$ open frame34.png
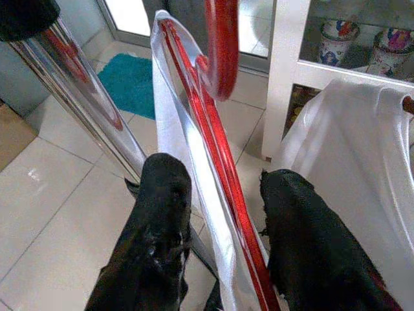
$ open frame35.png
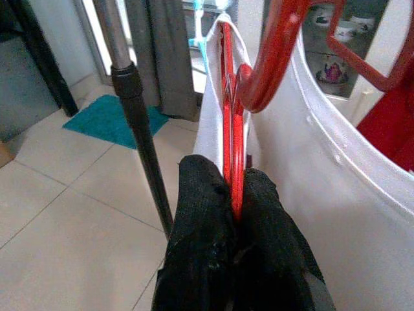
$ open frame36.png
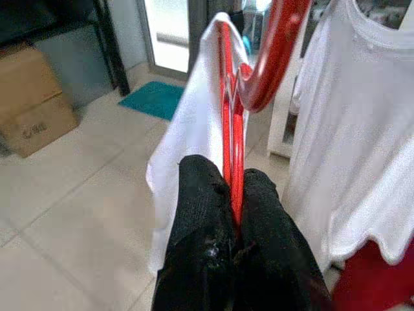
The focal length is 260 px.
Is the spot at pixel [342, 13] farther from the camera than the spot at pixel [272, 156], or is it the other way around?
the spot at pixel [272, 156]
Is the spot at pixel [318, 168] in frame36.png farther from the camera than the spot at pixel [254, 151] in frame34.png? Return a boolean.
false
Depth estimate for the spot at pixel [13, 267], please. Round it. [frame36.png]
roughly 34 inches
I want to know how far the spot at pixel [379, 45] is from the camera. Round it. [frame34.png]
roughly 24 inches
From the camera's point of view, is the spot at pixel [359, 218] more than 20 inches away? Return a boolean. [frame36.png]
false
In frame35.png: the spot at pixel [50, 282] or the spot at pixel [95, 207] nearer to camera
the spot at pixel [50, 282]
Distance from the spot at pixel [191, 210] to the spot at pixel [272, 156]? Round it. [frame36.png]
roughly 47 inches
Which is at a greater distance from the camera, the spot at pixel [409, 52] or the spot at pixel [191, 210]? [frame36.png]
the spot at pixel [409, 52]
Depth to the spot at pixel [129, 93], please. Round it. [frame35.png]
roughly 11 inches
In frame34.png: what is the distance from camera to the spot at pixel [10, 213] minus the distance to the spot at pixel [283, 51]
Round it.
roughly 17 inches
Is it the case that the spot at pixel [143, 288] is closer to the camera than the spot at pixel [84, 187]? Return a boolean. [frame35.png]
true
